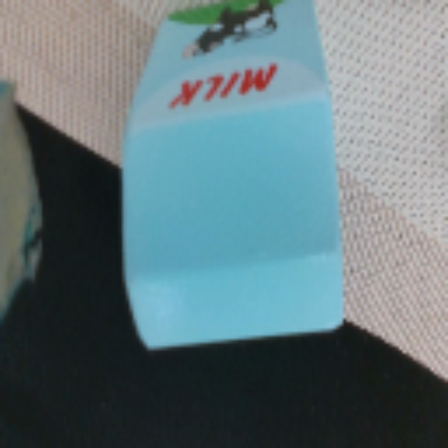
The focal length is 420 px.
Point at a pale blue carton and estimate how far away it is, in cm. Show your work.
Location: (236, 201)
Edges: (125, 179), (335, 166)
Size in pixels = √((335 - 125)² + (179 - 166)²) = 210 px
Physical size ≈ 4.3 cm
Distance from the camera = focal length · physical size / size in pixels = 420 · 4.3 / 210 = 8.6 cm
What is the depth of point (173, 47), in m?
0.109
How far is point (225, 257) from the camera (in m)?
0.086
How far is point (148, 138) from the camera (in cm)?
8.6
